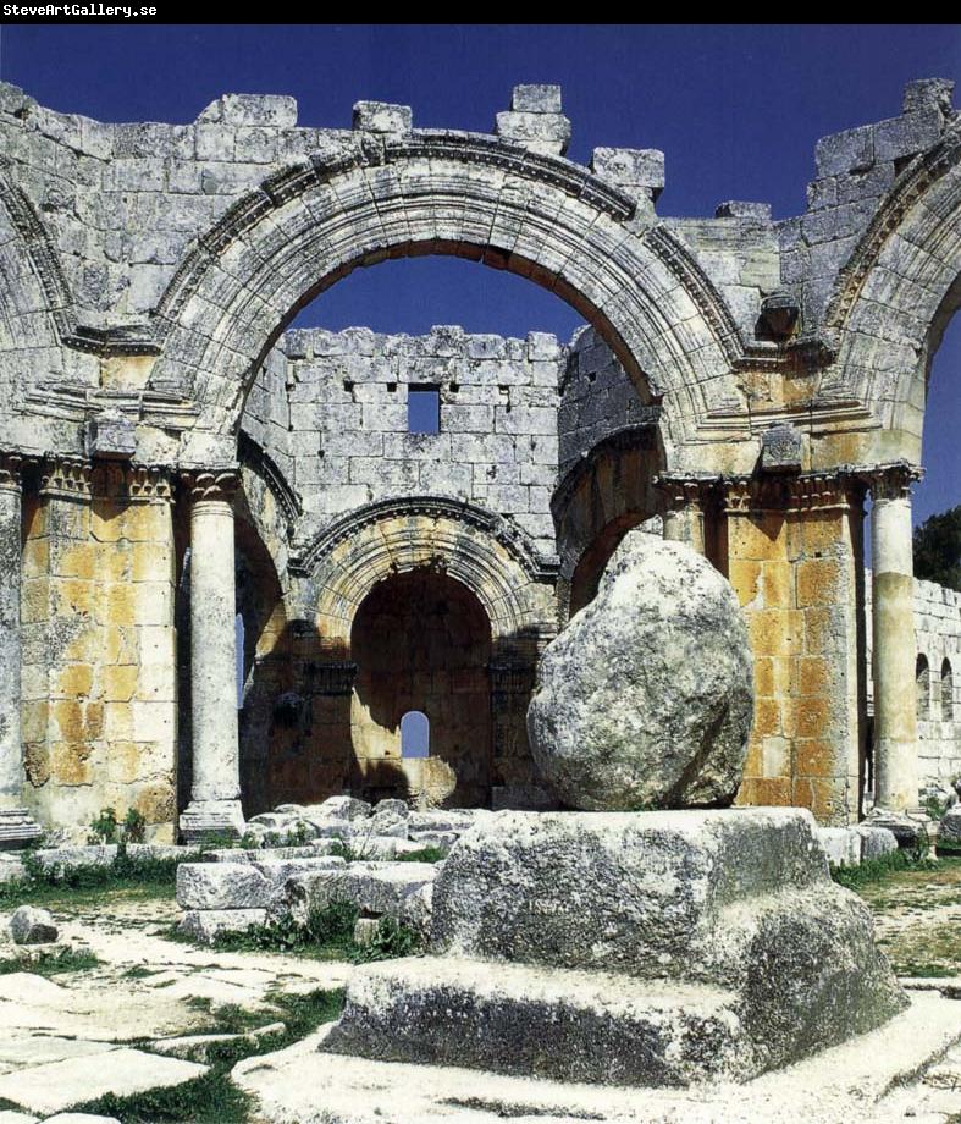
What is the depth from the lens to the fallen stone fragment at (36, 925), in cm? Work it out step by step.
Edge pixels: (9, 926), (57, 926)
Physical size across the view ~ 27.5 cm
Apparent size = 57 - 9 = 48 px
Focal length ~ 1470 px
Distance = focal length * physical size / apparent size = 1470 * 27.5 / 48 = 842.2 cm
